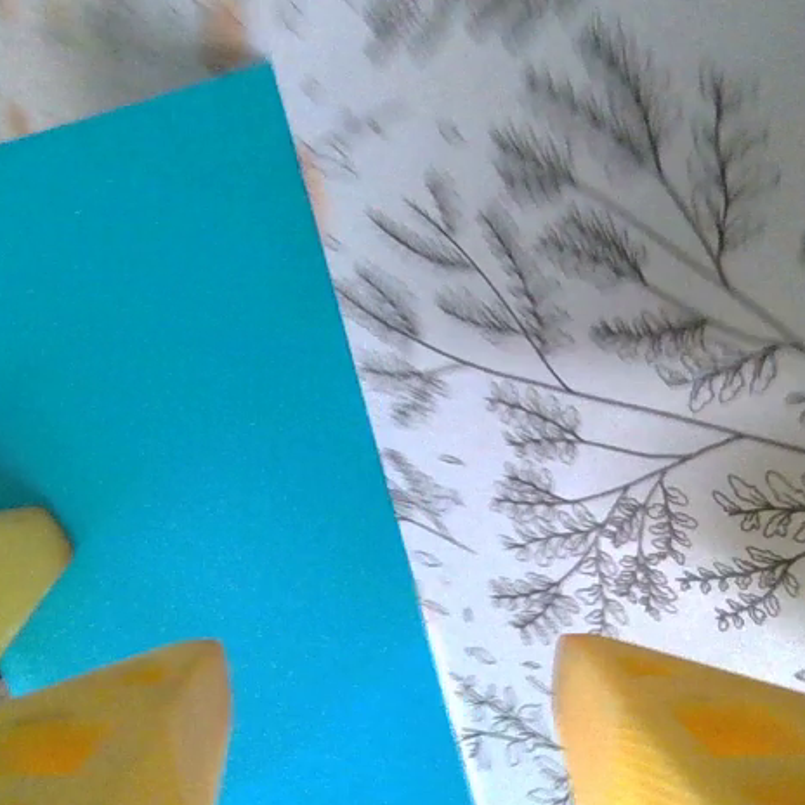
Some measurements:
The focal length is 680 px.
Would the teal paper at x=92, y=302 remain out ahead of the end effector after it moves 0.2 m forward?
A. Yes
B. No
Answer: B. No
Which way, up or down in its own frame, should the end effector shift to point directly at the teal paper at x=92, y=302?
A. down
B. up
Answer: B. up
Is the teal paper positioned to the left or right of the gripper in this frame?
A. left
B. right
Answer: A. left
